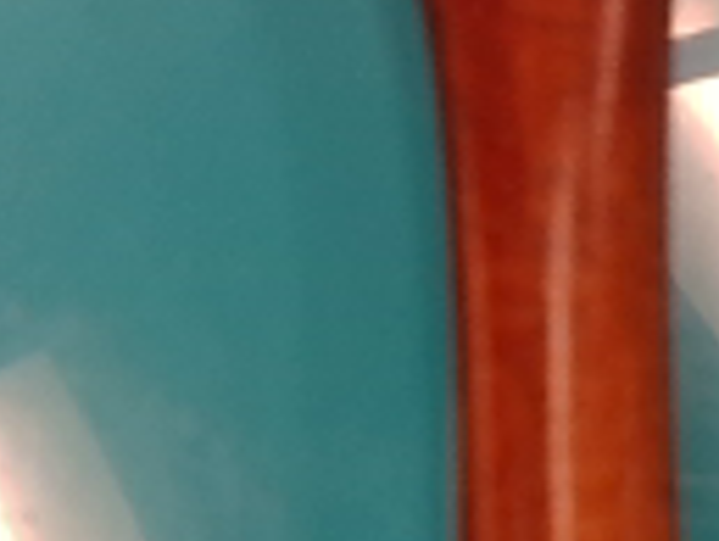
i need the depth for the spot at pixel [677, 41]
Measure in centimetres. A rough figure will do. 8 centimeters
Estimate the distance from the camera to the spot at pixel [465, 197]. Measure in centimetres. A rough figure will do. 7 centimeters
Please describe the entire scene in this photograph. A glossy, reddish-brown object resembling a wooden handle runs vertically along the right side of the view, widening towards the top. Behind it is a smooth teal surface with pale, bright patches at the lower left and the right edge. The image is a blurry close-up.
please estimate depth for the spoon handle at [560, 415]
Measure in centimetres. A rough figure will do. 7 centimeters
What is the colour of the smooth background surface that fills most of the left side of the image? The background surface is teal.
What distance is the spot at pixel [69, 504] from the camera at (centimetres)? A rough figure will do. 7 centimeters
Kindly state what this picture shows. The picture shows a blurry close-up of a shiny, reddish-brown, handle-like object in front of a teal surface with bright patches.
